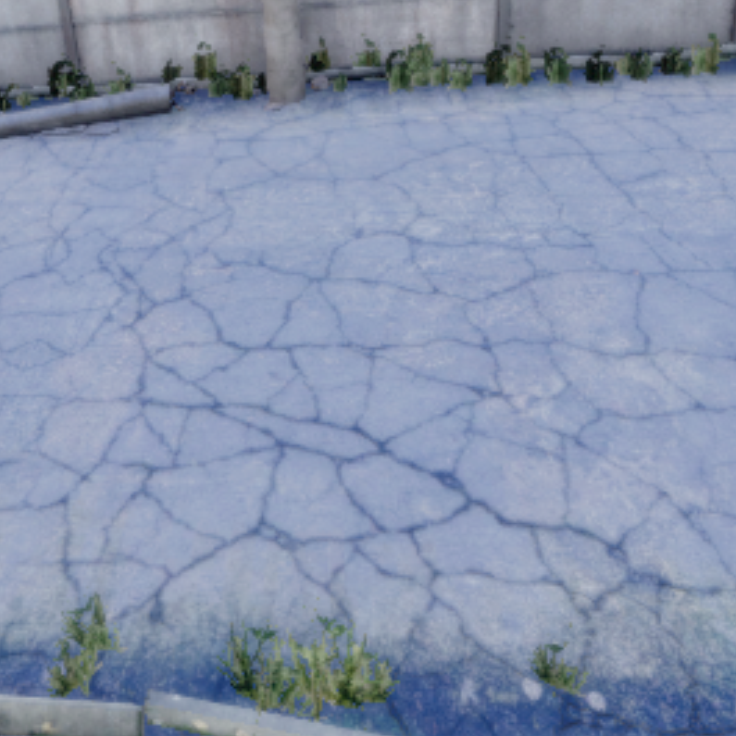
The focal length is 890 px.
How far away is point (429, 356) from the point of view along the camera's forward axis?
6.59 meters

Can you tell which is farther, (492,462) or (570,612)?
(492,462)

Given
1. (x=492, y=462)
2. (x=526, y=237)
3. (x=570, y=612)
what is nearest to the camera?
(x=570, y=612)

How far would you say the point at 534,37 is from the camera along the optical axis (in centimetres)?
1159

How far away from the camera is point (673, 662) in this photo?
4.73 m

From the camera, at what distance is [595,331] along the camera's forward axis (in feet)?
22.4

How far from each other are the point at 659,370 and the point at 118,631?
3899 millimetres

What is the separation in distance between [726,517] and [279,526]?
7.90ft

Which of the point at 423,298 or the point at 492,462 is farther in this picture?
the point at 423,298

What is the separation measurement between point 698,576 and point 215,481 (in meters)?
2.62

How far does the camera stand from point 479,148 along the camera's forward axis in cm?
952

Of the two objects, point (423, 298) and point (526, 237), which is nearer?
point (423, 298)

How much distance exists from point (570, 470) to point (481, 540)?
2.58ft

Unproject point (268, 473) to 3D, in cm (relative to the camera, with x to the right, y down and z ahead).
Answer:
(-65, 60, 566)

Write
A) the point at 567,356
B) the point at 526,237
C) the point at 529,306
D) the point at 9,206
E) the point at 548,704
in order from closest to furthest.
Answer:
1. the point at 548,704
2. the point at 567,356
3. the point at 529,306
4. the point at 526,237
5. the point at 9,206

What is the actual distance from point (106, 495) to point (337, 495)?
1393 mm

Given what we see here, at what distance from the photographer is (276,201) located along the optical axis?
8.64 metres

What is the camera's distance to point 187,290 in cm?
735

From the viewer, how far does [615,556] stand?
5208 millimetres

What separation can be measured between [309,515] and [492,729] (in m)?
1.47

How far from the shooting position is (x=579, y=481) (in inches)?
222

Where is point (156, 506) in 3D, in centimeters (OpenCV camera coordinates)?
(-128, 79, 543)

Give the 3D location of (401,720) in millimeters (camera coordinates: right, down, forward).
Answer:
(96, 1510, 4450)
